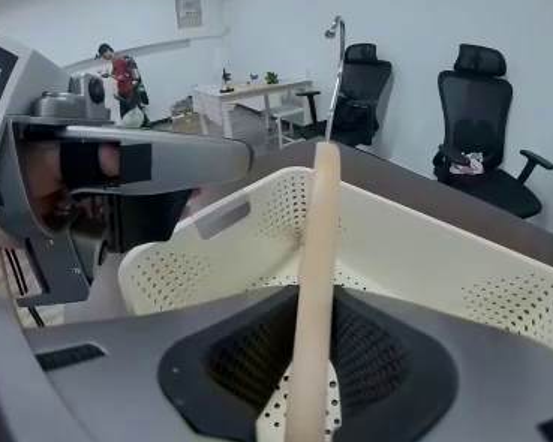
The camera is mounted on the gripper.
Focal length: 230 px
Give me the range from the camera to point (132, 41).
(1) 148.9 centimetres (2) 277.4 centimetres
(2) 277.4 centimetres
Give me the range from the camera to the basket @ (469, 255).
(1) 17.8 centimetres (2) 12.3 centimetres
(1) 17.8 centimetres
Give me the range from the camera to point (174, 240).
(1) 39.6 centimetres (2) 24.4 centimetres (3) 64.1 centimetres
(2) 24.4 centimetres
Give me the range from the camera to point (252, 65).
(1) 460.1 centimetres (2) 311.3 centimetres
(2) 311.3 centimetres
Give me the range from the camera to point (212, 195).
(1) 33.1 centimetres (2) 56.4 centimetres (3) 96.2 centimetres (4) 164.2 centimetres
(2) 56.4 centimetres
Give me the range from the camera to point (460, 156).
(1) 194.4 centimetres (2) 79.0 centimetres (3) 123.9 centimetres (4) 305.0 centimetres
(2) 79.0 centimetres
